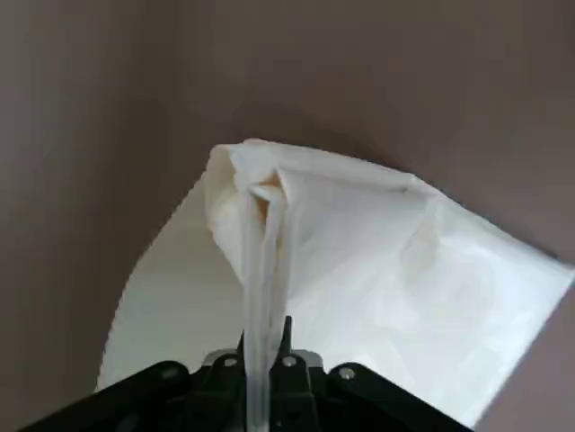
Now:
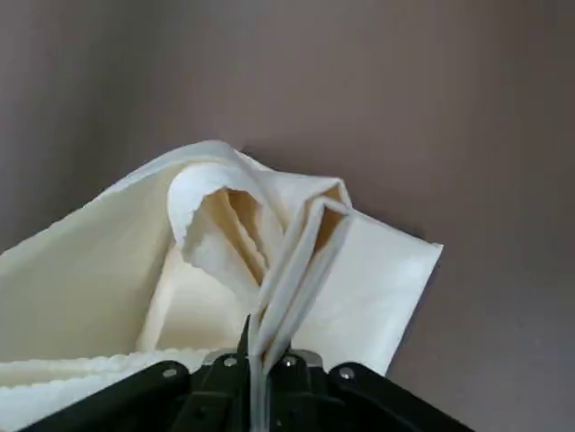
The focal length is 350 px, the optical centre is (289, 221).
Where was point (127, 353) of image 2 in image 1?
hidden
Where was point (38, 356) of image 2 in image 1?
hidden
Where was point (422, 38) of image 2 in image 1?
out of view
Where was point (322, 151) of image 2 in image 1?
[406, 125]
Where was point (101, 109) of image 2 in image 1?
[157, 83]
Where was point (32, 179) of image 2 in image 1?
[87, 171]
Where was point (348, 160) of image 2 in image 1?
[430, 133]
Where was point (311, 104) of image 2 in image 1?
[396, 73]
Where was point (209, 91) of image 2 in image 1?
[285, 58]
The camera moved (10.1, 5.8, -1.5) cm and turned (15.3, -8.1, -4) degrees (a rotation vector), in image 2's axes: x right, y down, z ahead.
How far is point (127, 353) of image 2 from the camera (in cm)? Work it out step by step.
Match in image 1: hidden, so can't triangulate
Estimated depth ≈ 23.6 cm
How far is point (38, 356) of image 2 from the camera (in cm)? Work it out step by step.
Match in image 1: hidden, so can't triangulate
Estimated depth ≈ 20.7 cm
